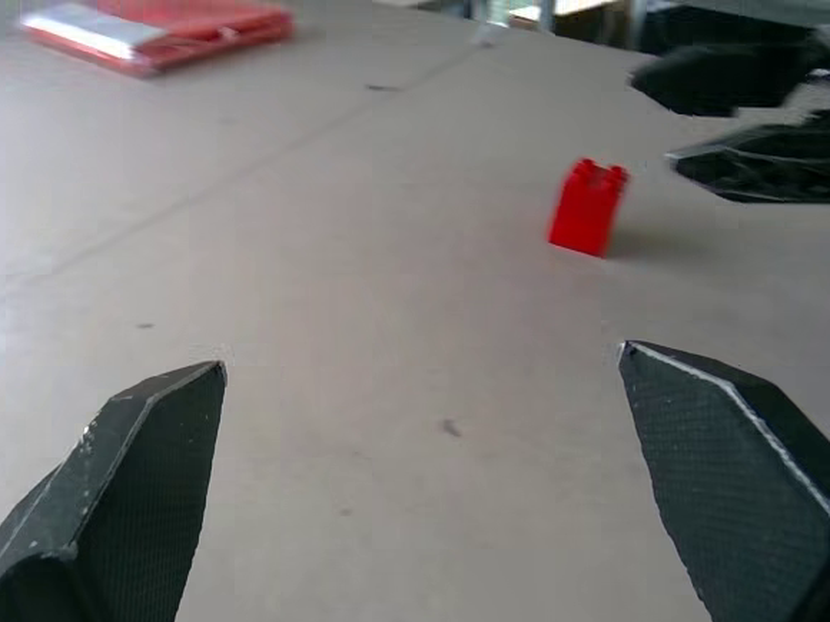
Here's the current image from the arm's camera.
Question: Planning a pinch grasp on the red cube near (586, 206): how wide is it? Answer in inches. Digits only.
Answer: 1.2

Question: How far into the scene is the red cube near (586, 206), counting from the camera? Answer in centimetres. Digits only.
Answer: 30.0

